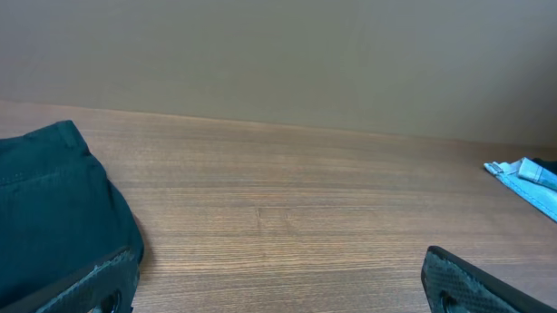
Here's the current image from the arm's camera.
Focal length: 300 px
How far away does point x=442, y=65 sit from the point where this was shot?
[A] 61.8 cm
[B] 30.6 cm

[A] 61.8 cm

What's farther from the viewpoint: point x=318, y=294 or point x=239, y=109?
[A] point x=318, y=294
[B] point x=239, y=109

[B] point x=239, y=109

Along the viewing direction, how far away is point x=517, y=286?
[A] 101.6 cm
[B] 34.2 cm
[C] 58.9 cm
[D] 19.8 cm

[B] 34.2 cm

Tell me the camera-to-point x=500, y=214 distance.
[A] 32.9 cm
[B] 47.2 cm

[B] 47.2 cm

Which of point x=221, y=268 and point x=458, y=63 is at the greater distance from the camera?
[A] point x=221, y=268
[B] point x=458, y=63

[B] point x=458, y=63

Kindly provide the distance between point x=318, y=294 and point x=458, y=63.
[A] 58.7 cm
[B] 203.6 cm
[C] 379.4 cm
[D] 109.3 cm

[A] 58.7 cm

